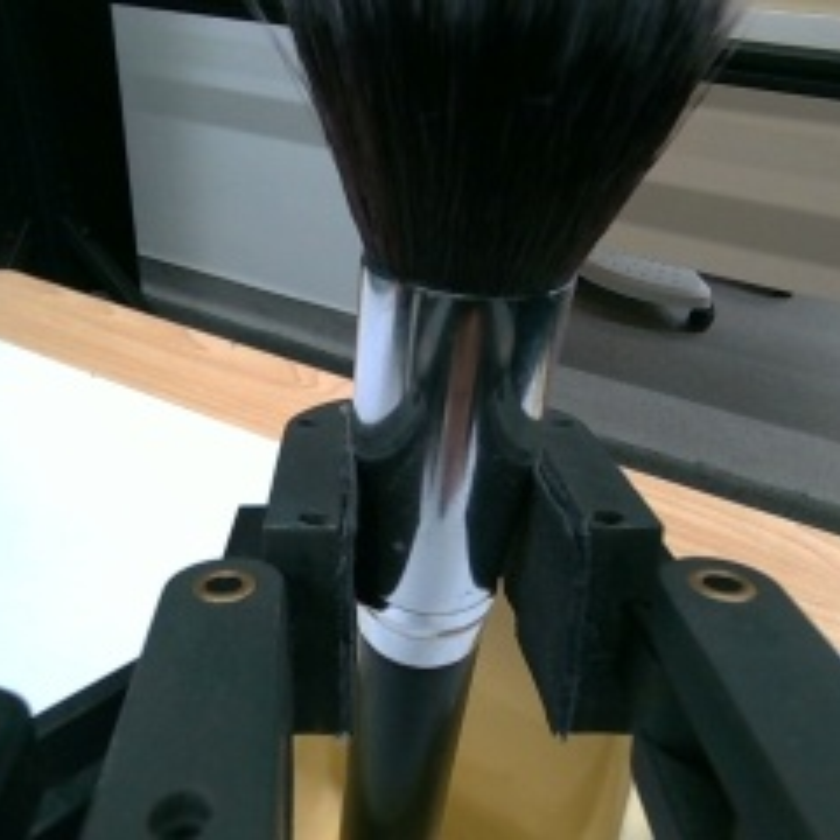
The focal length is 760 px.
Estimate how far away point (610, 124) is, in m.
0.062
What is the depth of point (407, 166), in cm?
6.6
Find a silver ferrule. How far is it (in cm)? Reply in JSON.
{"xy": [456, 351], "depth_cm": 7.6}
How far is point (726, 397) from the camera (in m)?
1.543
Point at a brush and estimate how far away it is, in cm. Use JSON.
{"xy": [505, 106], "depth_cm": 6.0}
